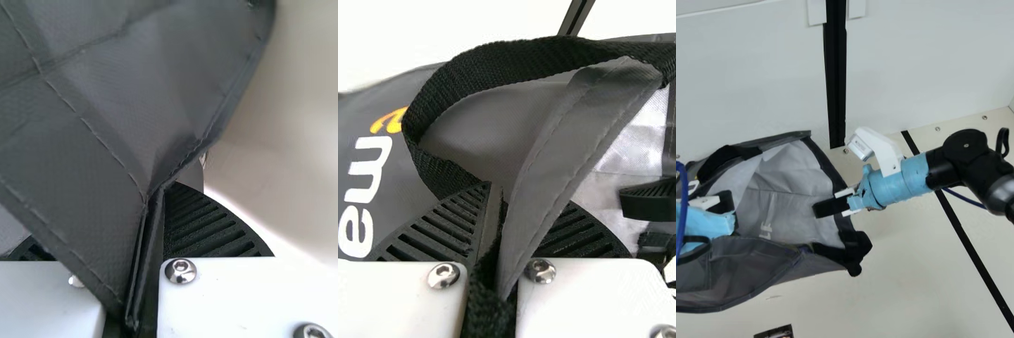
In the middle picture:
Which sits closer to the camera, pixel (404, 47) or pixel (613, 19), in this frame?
Pixel (404, 47) is closer to the camera.
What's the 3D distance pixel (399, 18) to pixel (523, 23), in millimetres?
I'd say 155 millimetres.
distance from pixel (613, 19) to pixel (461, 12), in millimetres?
About 246 millimetres apart.
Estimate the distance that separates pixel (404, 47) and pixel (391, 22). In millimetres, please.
They're about 36 millimetres apart.
